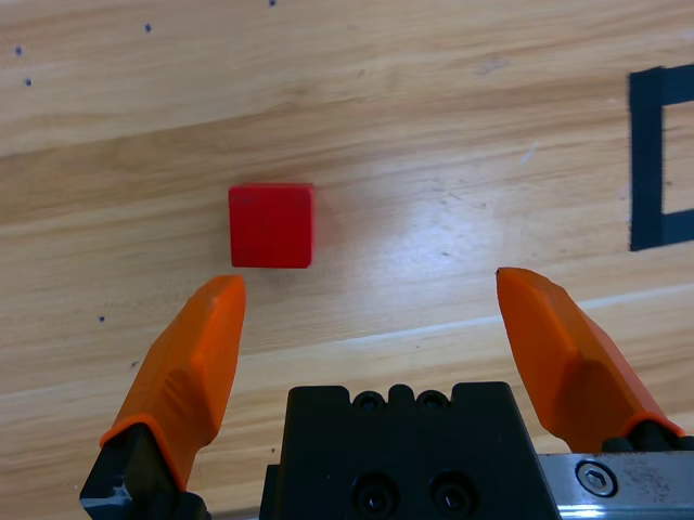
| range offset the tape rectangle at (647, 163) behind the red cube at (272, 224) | 3.9 cm |
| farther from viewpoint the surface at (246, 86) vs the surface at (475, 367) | the surface at (475, 367) |
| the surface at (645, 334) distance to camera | 27.2 cm |
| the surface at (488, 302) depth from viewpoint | 26.4 cm |
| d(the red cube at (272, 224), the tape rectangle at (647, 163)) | 22.0 cm |
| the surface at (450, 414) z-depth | 7.5 cm |
